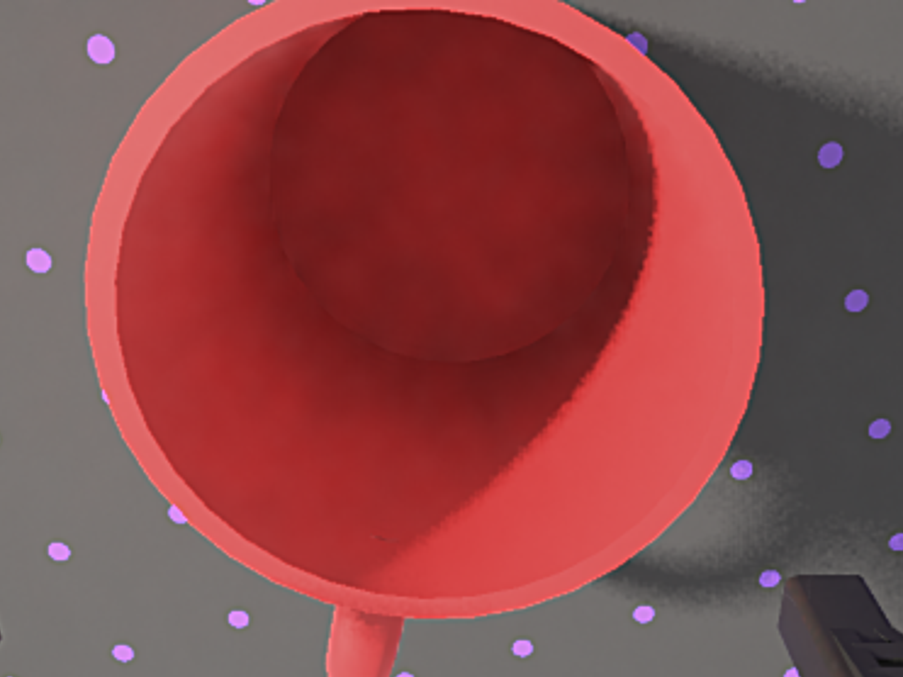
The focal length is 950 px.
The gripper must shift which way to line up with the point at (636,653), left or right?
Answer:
Right
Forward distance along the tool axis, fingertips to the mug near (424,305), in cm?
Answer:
9.3 cm
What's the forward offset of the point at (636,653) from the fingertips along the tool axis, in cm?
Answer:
9.4 cm
